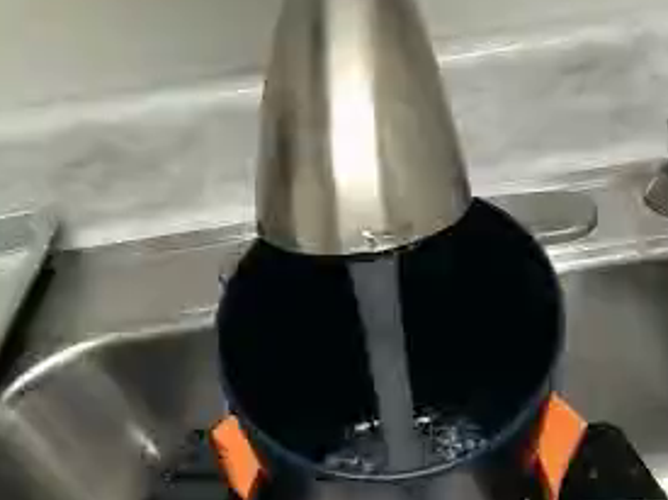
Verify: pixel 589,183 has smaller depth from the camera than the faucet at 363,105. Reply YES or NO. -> NO
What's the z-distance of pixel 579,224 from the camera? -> about 0.377 m
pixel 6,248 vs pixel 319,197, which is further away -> pixel 6,248
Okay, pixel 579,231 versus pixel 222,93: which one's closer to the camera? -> pixel 579,231
